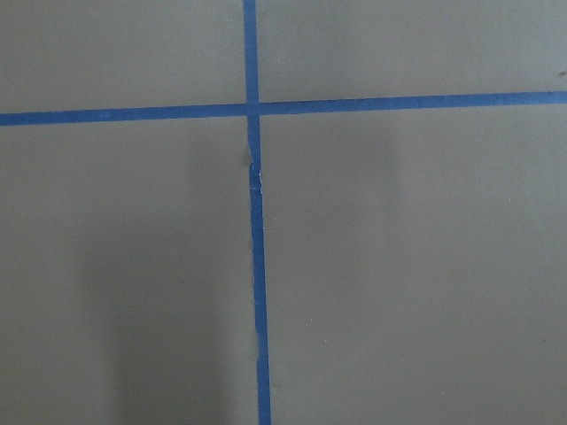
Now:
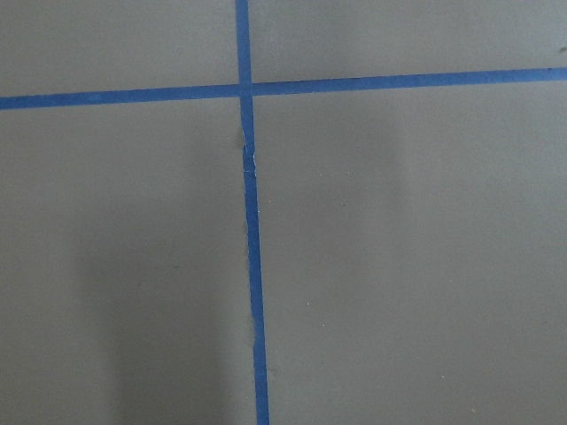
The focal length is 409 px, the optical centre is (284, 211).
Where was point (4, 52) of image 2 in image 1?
[17, 69]
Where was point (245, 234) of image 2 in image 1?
[251, 250]
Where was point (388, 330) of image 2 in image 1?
[390, 347]
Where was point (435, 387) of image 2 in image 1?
[435, 403]
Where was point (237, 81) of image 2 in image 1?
[245, 101]
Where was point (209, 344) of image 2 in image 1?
[213, 359]
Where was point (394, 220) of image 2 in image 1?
[397, 239]
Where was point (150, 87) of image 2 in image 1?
[159, 105]
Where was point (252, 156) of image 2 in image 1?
[258, 174]
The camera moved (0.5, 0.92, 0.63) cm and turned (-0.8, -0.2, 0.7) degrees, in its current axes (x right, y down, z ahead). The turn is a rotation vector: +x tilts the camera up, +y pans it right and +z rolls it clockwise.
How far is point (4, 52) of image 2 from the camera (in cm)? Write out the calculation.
In image 1: (17, 69)
Lens distortion: small
Corrected for the turn = (17, 69) rotated by (0.8, 0.2, -0.7) degrees = (16, 66)
Shift in y = 66 - 52 = 14 px
Pixels from centre = 66 - 211 = -145 px
Depth = (focal length * move down - pixels from centre * move ahead) / shift = (409 * 0.92 - (-145) * 0.63) / 14 = (376.28 - (-91.35)) / 14 = 467.63 / 14 = 33.4 cm
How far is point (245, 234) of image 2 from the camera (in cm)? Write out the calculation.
In image 1: (251, 250)
Lens distortion: small
Corrected for the turn = (251, 250) rotated by (0.8, 0.2, -0.7) degrees = (253, 245)
Shift in y = 245 - 234 = 11 px
Pixels from centre = 245 - 211 = 34 px
Depth = (focal length * move down - pixels from centre * move ahead) / shift = (409 * 0.92 - 34 * 0.63) / 11 = (376.28 - 21.42) / 11 = 354.86 / 11 = 32.3 cm
